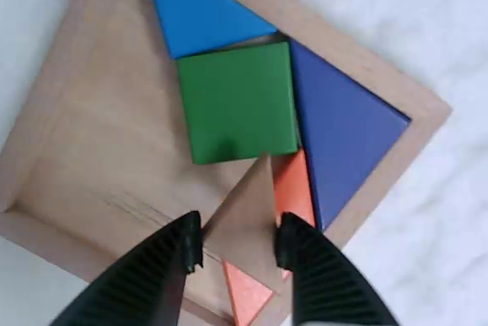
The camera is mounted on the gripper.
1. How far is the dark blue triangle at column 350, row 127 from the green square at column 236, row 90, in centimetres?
3.8 centimetres
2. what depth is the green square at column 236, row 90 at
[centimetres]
11.5 centimetres
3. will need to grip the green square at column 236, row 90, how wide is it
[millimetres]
33 millimetres
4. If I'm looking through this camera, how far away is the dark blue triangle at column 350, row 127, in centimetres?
12.0 centimetres
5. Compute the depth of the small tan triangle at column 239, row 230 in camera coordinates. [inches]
4.4 inches
